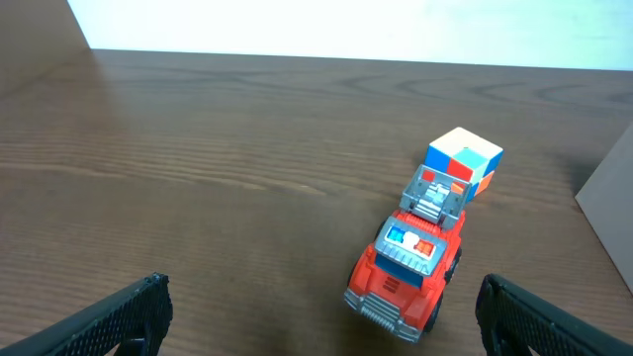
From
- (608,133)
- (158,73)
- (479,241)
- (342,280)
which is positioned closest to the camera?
(342,280)

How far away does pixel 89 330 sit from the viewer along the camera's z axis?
0.212ft

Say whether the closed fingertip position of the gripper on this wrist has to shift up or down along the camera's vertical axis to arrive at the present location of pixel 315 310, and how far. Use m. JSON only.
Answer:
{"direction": "down", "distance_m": 0.065}

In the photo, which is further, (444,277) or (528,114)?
(528,114)

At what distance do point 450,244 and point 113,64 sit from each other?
645 millimetres

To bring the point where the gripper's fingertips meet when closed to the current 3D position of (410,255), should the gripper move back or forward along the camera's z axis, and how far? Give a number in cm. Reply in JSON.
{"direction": "forward", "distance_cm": 9.8}

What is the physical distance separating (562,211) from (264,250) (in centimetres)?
28.6

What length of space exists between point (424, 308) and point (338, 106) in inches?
12.62

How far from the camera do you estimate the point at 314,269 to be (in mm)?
265

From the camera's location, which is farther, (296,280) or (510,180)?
(510,180)

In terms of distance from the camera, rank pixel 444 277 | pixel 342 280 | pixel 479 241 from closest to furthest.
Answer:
1. pixel 444 277
2. pixel 342 280
3. pixel 479 241

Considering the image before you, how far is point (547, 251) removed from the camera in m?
0.28

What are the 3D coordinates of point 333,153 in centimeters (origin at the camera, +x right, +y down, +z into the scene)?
(1.7, -2.9, 37.8)

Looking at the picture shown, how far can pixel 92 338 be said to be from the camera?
2.59 inches

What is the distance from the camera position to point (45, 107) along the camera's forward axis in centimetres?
47.0

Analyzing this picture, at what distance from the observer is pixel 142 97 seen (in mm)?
488

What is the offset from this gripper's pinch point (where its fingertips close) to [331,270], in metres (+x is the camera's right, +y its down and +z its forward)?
(0.012, 0.042, 0.170)

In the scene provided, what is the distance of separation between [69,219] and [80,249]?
4.7 cm

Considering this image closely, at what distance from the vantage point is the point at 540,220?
0.30m

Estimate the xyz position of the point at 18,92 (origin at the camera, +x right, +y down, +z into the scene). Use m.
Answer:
(-0.478, -0.137, 0.505)

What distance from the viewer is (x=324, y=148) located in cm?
38.6

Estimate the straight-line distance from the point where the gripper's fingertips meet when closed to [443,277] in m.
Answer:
0.15

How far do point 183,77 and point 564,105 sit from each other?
0.59 m

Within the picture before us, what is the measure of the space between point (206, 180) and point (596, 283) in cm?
36.5

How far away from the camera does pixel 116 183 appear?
345mm

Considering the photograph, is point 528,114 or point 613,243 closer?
point 613,243

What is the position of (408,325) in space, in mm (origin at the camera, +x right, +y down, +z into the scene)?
(57, 93, 201)
